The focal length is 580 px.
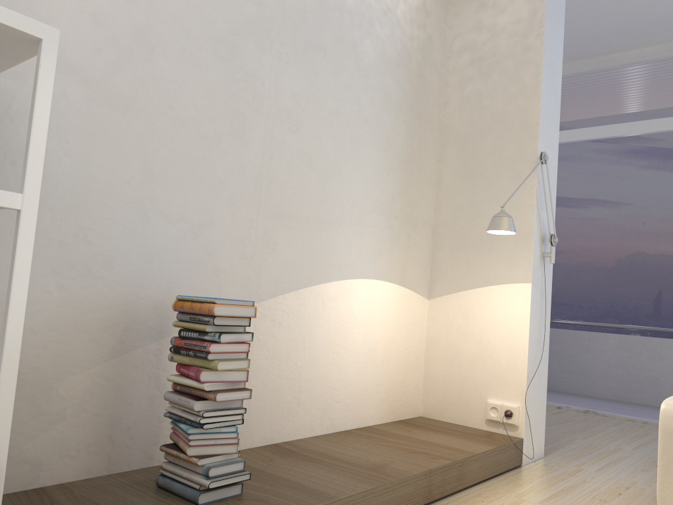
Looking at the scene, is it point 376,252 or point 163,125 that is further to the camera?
point 376,252

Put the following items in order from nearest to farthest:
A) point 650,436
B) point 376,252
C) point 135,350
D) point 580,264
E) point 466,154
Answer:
point 135,350
point 376,252
point 466,154
point 650,436
point 580,264

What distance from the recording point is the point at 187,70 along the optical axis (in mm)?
2463

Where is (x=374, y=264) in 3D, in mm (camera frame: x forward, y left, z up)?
(3498, -227, -69)

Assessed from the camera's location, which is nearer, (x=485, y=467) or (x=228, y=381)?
(x=228, y=381)

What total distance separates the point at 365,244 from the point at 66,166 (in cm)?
178

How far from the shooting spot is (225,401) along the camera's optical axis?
204 cm

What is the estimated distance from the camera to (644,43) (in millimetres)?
5602

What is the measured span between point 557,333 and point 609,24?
3.52 metres

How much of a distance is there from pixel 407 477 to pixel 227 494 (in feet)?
2.71

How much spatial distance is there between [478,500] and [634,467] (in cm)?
150

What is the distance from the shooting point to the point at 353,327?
3.35m

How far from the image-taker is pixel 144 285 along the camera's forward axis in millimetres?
2314

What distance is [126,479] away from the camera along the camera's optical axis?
2.17 m

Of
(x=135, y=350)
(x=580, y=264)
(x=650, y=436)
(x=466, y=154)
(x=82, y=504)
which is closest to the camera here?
(x=82, y=504)

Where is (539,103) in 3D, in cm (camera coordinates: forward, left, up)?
(364, -127, 93)

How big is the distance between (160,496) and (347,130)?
2107mm

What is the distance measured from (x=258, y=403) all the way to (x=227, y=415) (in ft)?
2.39

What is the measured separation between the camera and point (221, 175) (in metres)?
2.61

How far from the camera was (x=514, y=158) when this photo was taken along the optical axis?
371 centimetres

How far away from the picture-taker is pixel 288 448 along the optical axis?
9.20 ft

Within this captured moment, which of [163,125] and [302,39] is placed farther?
[302,39]

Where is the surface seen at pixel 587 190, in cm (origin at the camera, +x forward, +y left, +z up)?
(1006, -433, 107)
